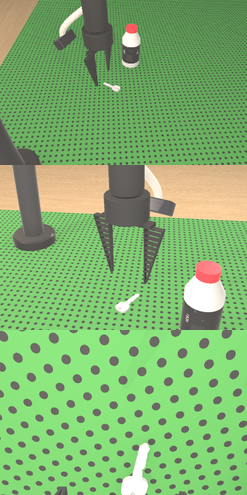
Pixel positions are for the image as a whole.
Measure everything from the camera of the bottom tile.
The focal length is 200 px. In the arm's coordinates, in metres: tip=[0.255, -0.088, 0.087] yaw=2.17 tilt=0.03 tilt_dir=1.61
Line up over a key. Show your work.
Key: at (137, 480)
Where the gripper would land: (122, 451)
Gap right in the picture: about 0.011 m
Gap up in the picture: about -0.025 m
Picture right, in the arm's axes = (cos(yaw), sin(yaw)) = (cos(2.17), sin(2.17)) = (-0.564, 0.826)
Picture up, in the arm's axes = (-sin(yaw), cos(yaw)) = (-0.826, -0.564)
Move = gap right * picture right + gap up * picture up = 0.011 * (-0.564, 0.826) + (-0.025) * (-0.826, -0.564) = (0.014, 0.023) m
Goal = tip + move = (0.255, -0.088) + (0.014, 0.023) = (0.269, -0.065) m
Distance to move = sqrt(0.014^2 + 0.023^2) = 0.027 m
Lined up to begin with (within 0.02 m)? 0.027 >= 0.02, so no
